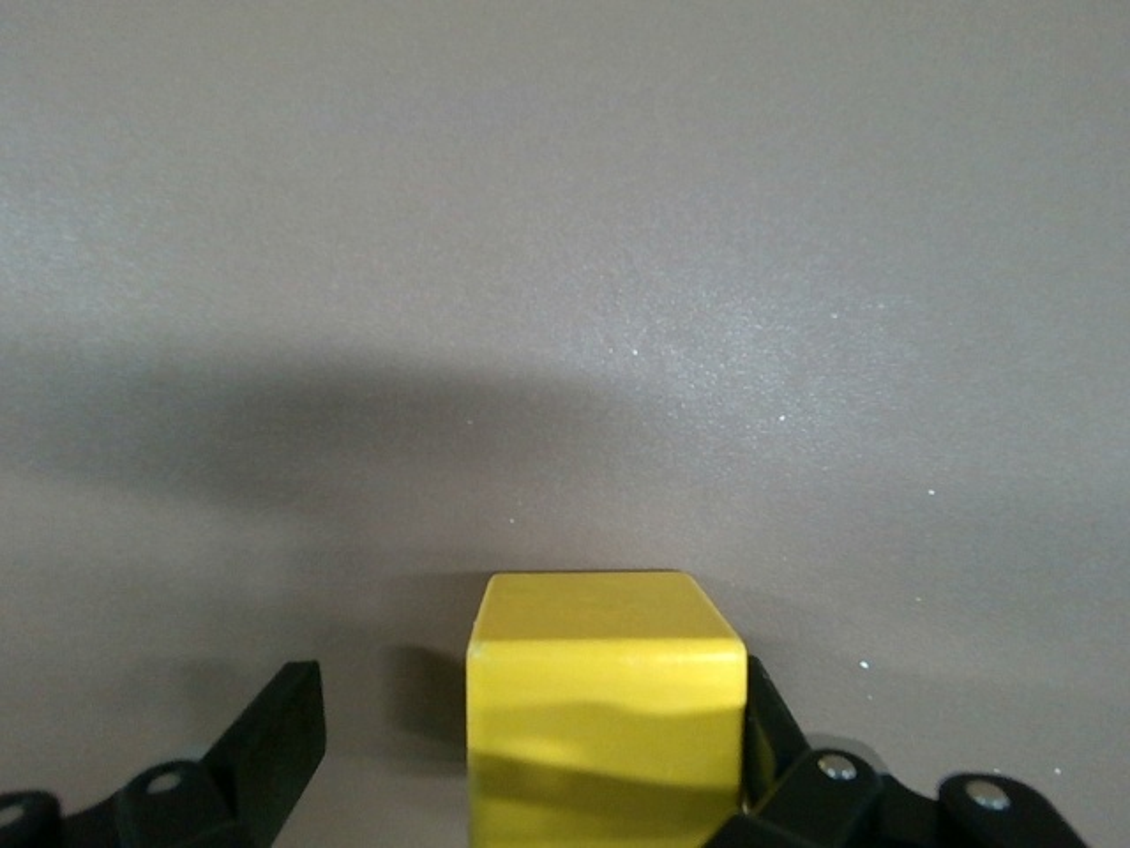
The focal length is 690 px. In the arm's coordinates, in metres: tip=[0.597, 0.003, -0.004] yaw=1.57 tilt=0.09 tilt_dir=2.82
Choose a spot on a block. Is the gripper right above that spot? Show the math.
Block: at (604, 709)
Spot straight below the gripper: (524, 675)
Offset right in the image: about 0.015 m
Offset up in the image: about 0.011 m, after correcting for the viewing angle (in raw pixels, the point is below the landing spot)
Image right, in the arm's axes = (cos(yaw), sin(yaw)) = (cos(1.57), sin(1.57)) = (0.001, 1.000)
Image up, in the arm's axes = (-sin(yaw), cos(yaw)) = (-1.000, 0.001)
Move = offset right * image right + offset up * image up = 0.015 * (0.001, 1.000) + 0.011 * (-1.000, 0.001) = (-0.011, 0.015) m
New position = tip + move = (0.597, 0.003) + (-0.011, 0.015) = (0.586, 0.018) m
Distance to move = sqrt((-0.011)^2 + 0.015^2) = 0.019 m
Lined up (within 0.02 m)? 0.019 < 0.02, so yes
